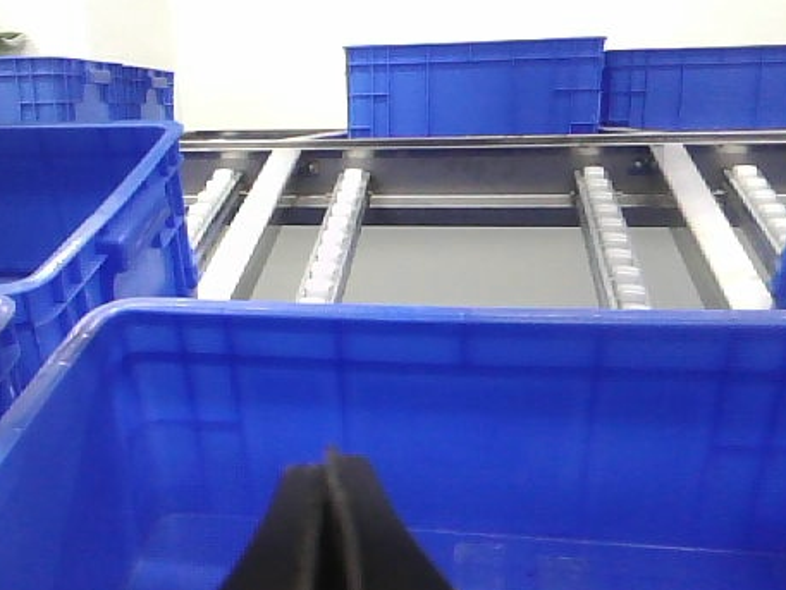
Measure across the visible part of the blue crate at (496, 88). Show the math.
Real span ≈ 41.2 cm
Edge pixels: (349, 94), (600, 84)
Apparent span = √((600 − 349)² + (94 − 84)²) = 251 px
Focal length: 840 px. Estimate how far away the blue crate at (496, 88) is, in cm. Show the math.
Depth = focal length × real span / apparent span = 840 × 41.2 / 251 = 137.9 cm
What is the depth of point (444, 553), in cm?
51.9
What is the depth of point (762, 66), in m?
1.640
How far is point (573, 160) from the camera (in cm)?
108.2
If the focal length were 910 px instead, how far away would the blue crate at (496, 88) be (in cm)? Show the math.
Depth = focal length × real span / apparent span = 910 × 41.2 / 251 = 149.4 cm
